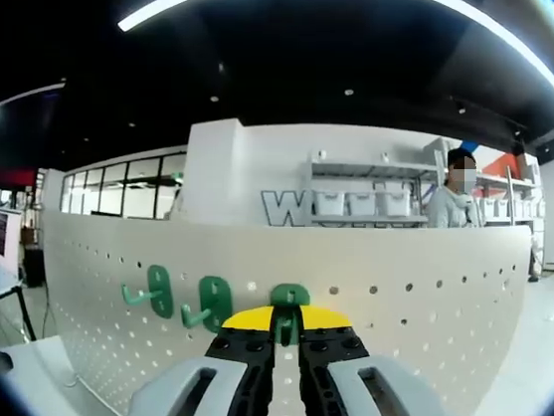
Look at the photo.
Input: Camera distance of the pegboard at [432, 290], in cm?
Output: 10.8
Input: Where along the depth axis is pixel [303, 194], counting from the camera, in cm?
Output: 262.2
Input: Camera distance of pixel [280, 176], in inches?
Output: 106.2
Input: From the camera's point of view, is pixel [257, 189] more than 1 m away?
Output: Yes
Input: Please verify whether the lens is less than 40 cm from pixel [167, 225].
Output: Yes
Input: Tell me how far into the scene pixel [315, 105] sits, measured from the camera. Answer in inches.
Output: 91.0
